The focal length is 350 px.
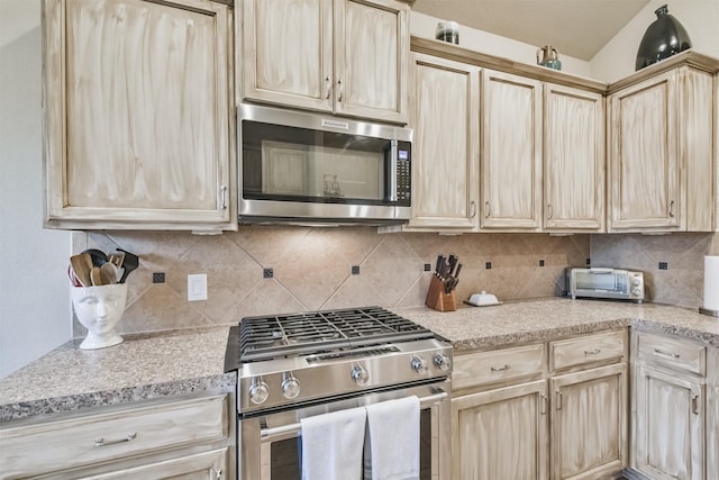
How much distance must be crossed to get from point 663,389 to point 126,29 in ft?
9.35

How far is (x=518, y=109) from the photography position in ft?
6.54

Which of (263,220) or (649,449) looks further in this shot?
(649,449)

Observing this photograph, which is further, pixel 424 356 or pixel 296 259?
pixel 296 259

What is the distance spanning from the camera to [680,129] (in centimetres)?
192

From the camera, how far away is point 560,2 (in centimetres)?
230

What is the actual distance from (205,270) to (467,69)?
1720 millimetres

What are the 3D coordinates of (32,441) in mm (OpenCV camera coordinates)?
(-878, 539, 929)

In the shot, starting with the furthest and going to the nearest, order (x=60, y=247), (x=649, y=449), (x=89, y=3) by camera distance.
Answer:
(x=649, y=449) > (x=60, y=247) > (x=89, y=3)

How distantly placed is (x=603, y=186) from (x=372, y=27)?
1761mm

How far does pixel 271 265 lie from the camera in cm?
182

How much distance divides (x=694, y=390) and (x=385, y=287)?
1.52 meters

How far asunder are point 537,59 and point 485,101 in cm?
80

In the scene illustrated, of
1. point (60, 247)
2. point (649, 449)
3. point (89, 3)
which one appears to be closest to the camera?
point (89, 3)

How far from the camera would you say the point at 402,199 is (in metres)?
1.68

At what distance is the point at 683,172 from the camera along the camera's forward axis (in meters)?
1.92

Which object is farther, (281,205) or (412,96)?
(412,96)

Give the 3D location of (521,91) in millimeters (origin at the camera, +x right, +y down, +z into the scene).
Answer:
(939, -858, 2004)

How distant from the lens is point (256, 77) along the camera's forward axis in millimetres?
1447

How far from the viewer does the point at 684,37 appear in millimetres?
1999

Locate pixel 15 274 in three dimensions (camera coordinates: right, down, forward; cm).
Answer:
(-143, 14, 144)

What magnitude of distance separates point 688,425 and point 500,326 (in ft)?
3.22

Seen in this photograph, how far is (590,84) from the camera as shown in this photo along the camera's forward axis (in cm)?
217
